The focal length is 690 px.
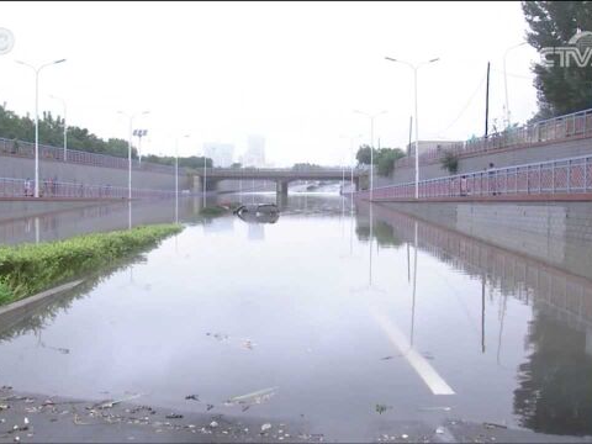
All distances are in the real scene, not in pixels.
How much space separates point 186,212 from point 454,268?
3670 centimetres

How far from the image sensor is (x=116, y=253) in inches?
642

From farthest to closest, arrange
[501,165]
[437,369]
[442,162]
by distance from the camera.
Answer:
[442,162] > [501,165] > [437,369]

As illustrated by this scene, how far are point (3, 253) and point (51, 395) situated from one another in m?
5.43

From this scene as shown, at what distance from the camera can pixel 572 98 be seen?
3559 cm

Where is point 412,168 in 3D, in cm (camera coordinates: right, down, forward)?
(1148, -529, 6861)

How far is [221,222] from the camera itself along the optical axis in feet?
120

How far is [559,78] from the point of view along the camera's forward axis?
112 ft

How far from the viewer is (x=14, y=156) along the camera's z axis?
56.7 meters

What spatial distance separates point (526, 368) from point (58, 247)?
332 inches

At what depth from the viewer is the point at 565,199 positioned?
64.7 ft

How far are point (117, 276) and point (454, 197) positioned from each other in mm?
24135

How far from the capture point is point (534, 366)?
6752 millimetres

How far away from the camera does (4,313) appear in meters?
8.03

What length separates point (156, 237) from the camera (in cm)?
2188

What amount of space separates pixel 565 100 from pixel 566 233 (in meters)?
19.5

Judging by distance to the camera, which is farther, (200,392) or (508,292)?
(508,292)

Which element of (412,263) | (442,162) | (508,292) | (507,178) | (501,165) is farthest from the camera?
(442,162)

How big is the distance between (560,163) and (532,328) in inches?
576

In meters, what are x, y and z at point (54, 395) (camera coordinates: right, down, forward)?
(-1.93, 1.39, 5.46)

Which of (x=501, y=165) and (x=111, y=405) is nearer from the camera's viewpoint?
(x=111, y=405)

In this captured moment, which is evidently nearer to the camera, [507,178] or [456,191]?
[507,178]

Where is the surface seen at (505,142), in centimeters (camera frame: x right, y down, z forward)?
(1321, -503, 4422)
